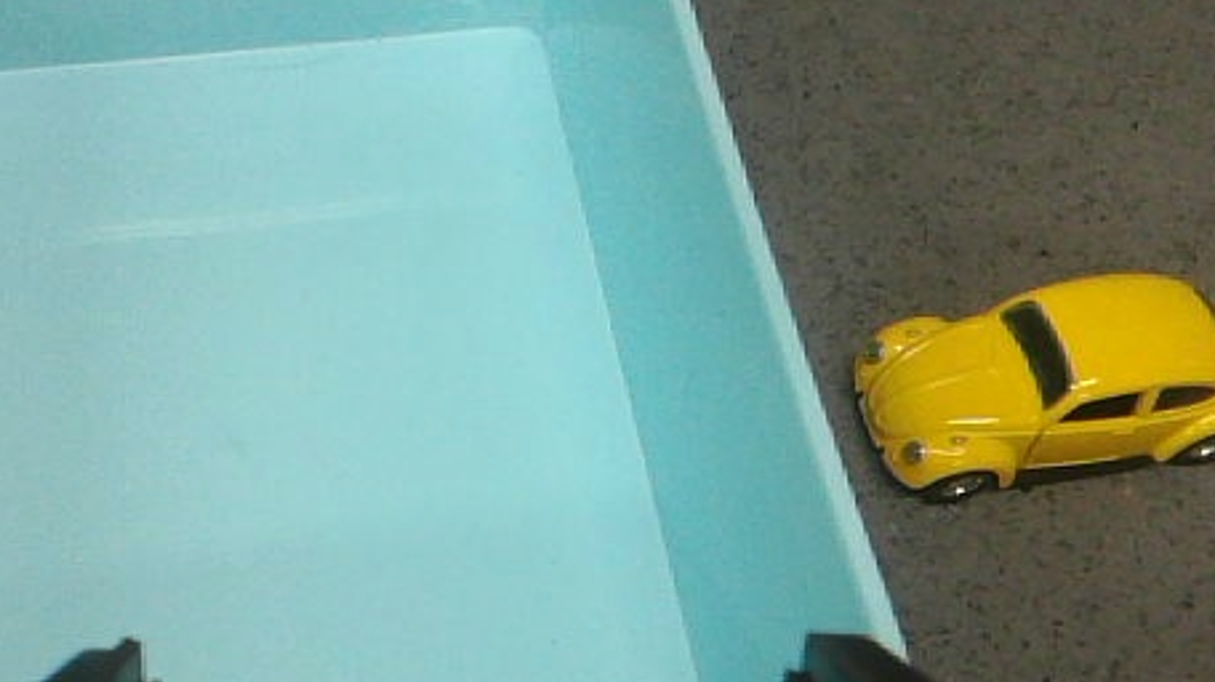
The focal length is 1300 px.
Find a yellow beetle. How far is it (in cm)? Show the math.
Position in the image: (1091, 371)
Endpoints: (1046, 289), (1073, 468)
Span in pixels = sqrt((1073 - 1046)**2 + (468 - 289)**2) = 181 px
True span ~ 4.7 cm
Distance from the camera = focal length * true span / span in pixels = 1300 * 4.7 / 181 = 33.8 cm
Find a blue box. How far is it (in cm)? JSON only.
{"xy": [219, 254], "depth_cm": 37.6}
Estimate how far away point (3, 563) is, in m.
0.33
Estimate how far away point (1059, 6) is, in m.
0.44
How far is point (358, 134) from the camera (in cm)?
40.0
